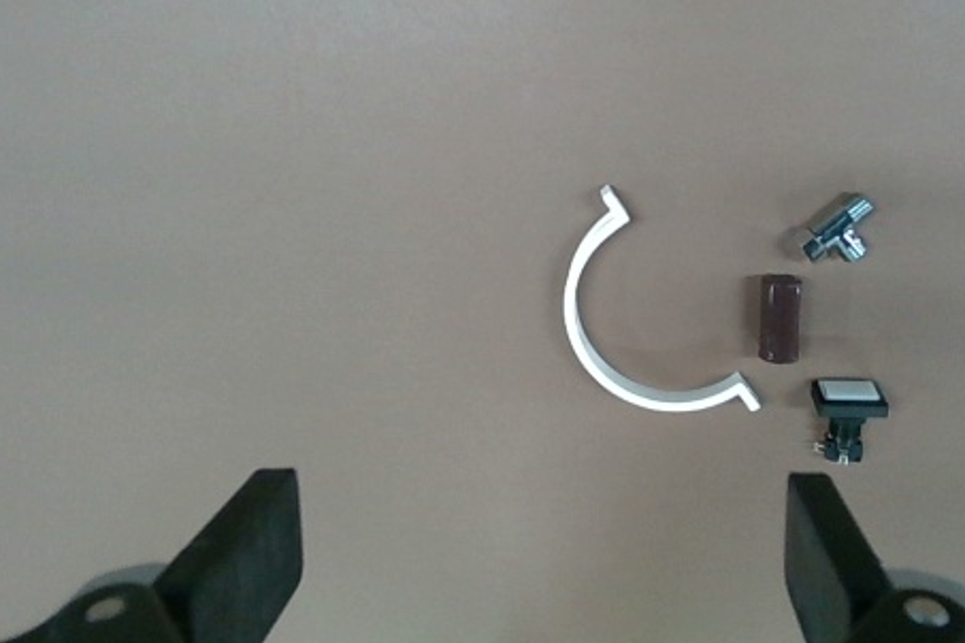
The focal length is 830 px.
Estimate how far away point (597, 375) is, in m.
0.617
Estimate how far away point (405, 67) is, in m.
0.606
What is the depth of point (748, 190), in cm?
60.9
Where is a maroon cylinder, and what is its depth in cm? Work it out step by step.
Location: (780, 292)
Edge pixels: (777, 363), (781, 275)
Size in the image = sqrt((781 - 777)^2 + (363 - 275)^2) = 88 px
Physical size ≈ 6.4 cm
Depth = focal length * physical size / size in the image = 830 * 6.4 / 88 = 60.4 cm
